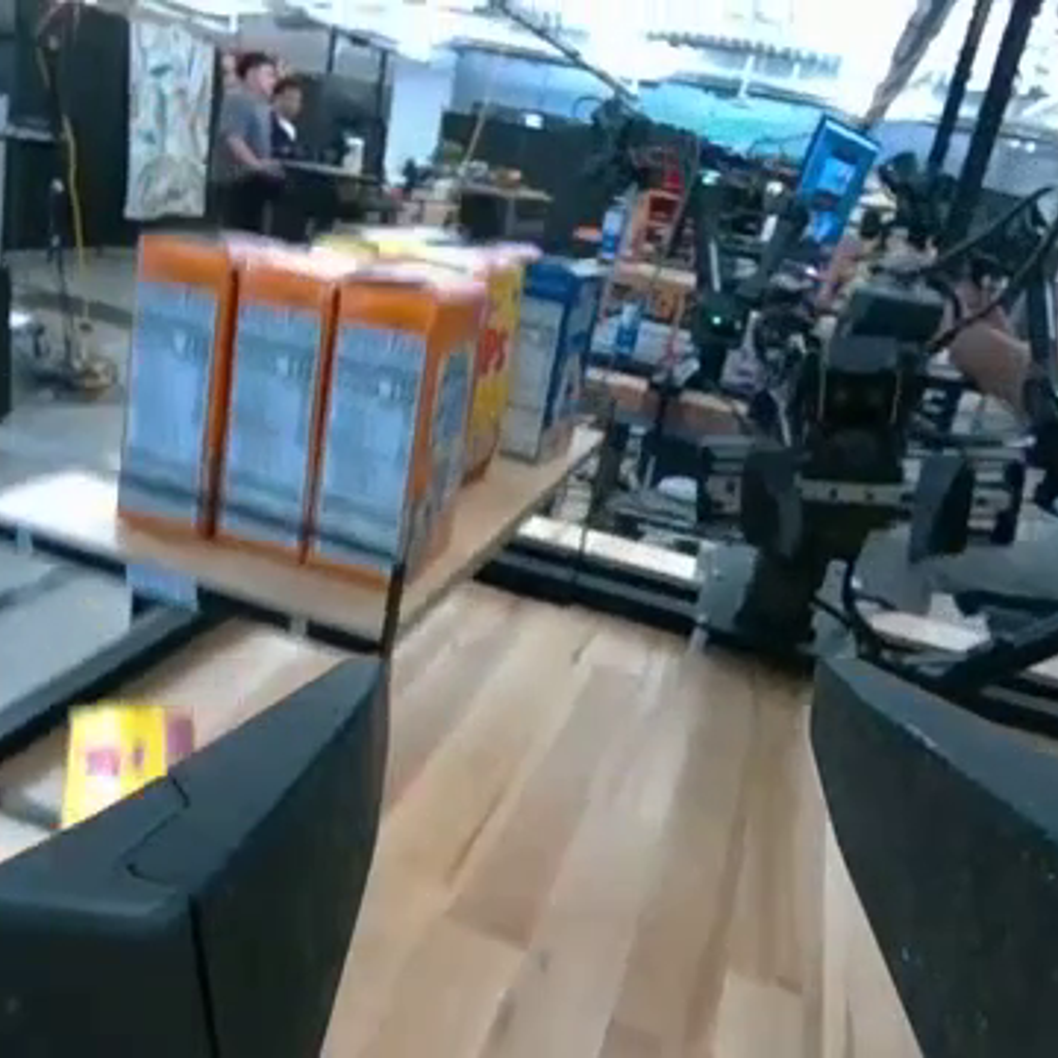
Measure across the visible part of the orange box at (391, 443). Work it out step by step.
Physical span ≈ 12.7 cm
Endpoints: (373, 581), (416, 267)
Span in pixels = √((416 - 373)² + (581 - 267)²) = 317 px
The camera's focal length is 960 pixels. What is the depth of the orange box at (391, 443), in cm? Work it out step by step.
Depth = focal length × physical span / span in pixels = 960 × 12.7 / 317 = 38.5 cm
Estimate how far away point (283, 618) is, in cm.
37.0
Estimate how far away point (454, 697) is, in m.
0.62
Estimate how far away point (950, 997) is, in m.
0.08
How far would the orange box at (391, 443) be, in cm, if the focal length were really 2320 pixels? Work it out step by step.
Depth = focal length × physical span / span in pixels = 2320 × 12.7 / 317 = 92.9 cm
